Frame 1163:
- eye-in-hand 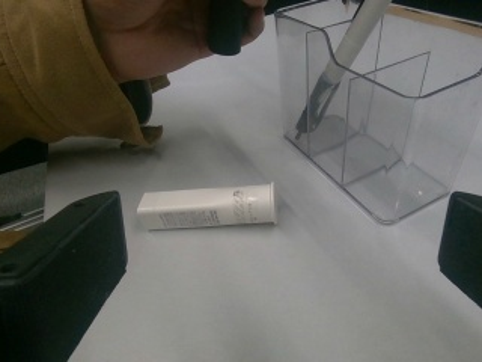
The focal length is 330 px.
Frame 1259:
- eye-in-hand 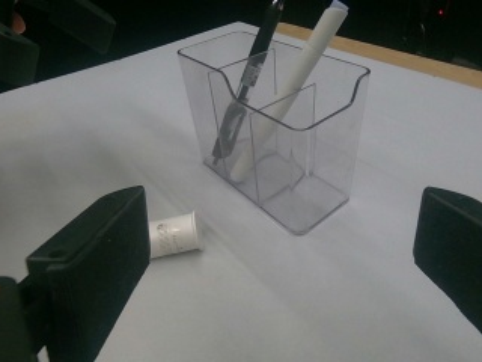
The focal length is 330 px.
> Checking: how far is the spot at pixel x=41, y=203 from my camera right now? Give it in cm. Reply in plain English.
The spot at pixel x=41, y=203 sits about 28.0 cm away.
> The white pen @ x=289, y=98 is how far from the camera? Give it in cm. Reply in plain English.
21.6 cm from the camera.
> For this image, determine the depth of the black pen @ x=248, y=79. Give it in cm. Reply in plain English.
Its depth is about 23.9 cm.
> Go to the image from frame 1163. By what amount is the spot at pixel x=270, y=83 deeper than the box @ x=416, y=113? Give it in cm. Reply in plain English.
That's about 22.0 cm.
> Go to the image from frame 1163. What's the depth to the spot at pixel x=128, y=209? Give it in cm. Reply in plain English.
Roughly 24.1 cm from the viewpoint.
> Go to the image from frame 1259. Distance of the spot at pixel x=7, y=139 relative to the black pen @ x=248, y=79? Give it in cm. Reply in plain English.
I'd say 29.9 cm.
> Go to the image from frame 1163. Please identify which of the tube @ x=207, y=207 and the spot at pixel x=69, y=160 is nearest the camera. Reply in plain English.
The tube @ x=207, y=207 is in front.
